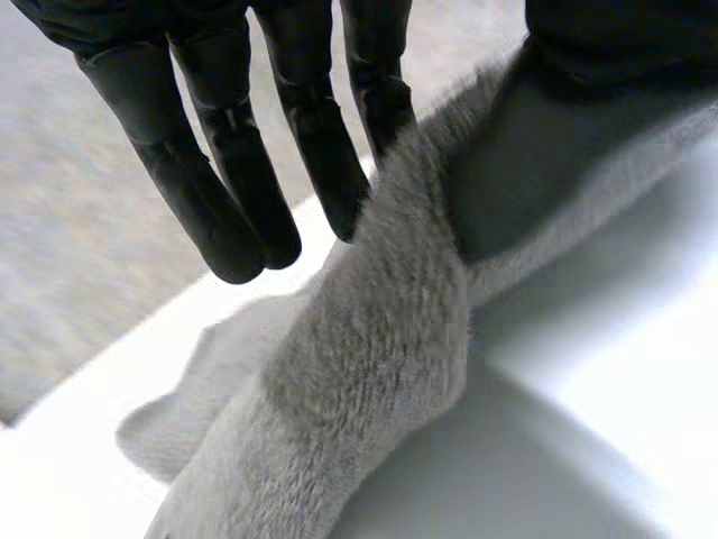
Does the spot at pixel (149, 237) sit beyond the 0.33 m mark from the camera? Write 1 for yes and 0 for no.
1
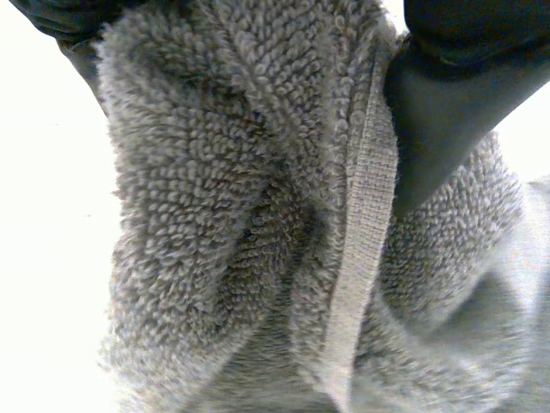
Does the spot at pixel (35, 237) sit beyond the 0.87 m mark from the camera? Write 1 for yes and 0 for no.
0
